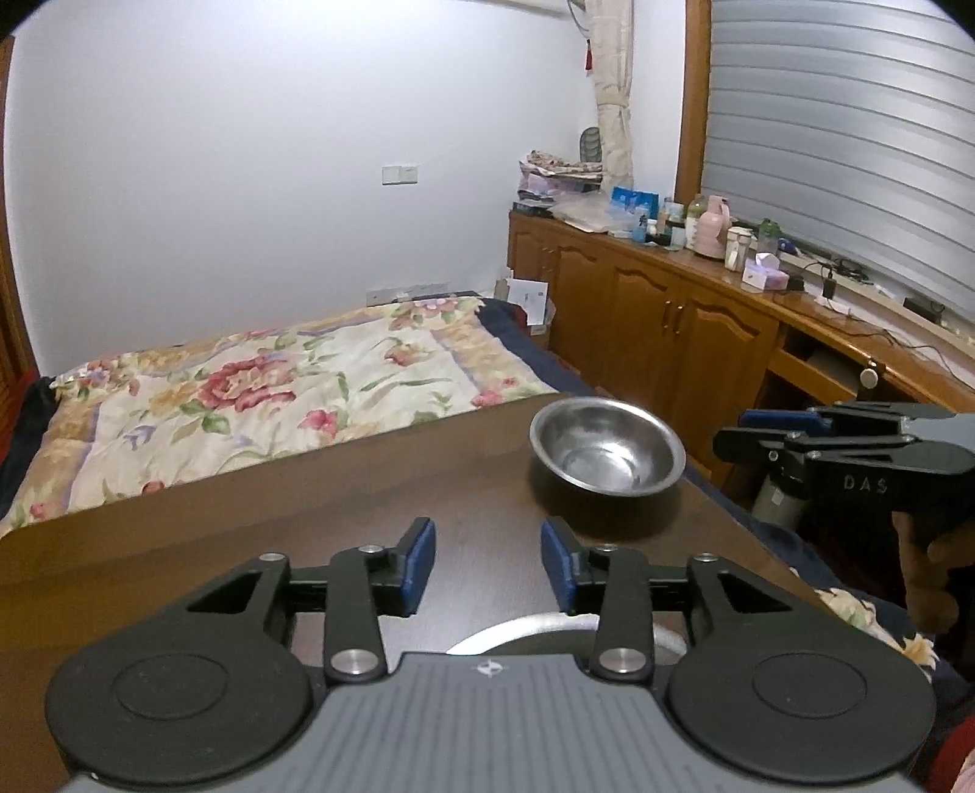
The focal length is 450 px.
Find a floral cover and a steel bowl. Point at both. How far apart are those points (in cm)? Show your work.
Floral cover: at (150, 419), depth ≈ 87.1 cm
Steel bowl: at (607, 447), depth ≈ 42.7 cm
Offset across the image ≈ 94.1 cm
Depth offset = 87.1 - 42.7 = 44.4 cm
Total distance = √(offset across the image² + depth offset²) = √(94.1² + 44.4²) = 104.0 cm
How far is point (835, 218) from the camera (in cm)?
115.4
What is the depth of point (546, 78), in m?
1.877
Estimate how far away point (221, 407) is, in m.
0.941
